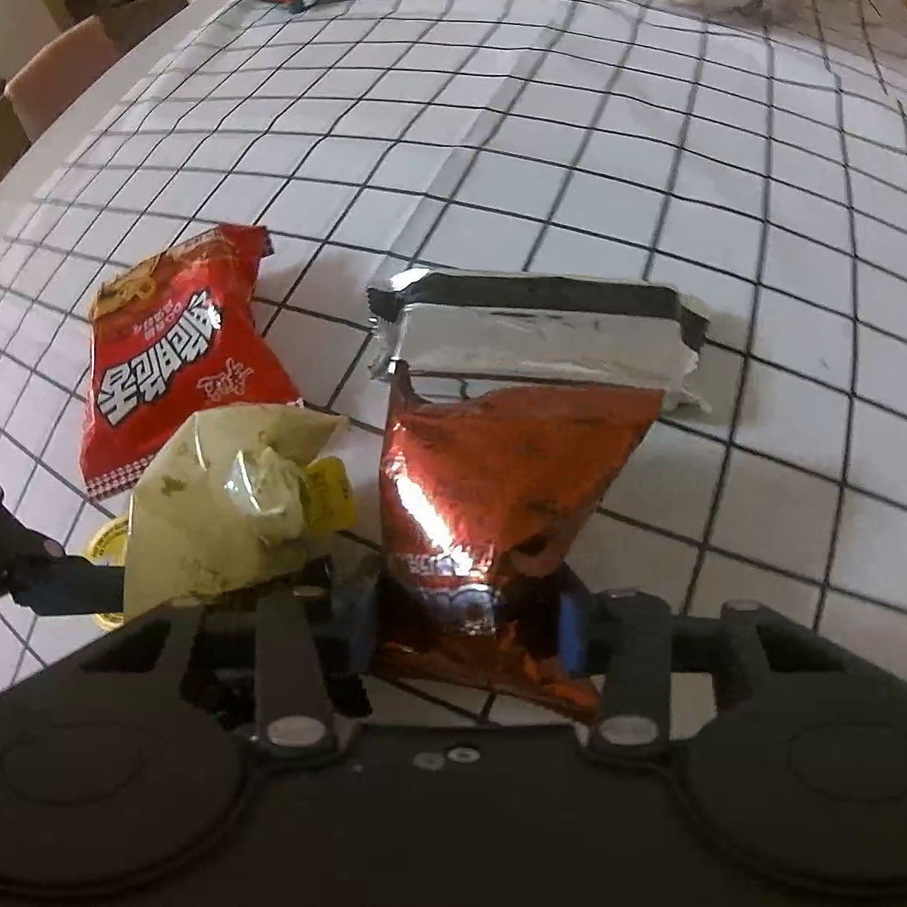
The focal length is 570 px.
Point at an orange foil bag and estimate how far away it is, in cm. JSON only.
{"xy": [492, 483], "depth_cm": 11.9}
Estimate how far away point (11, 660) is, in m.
0.181
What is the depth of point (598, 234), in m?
0.227
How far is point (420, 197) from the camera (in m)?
0.249
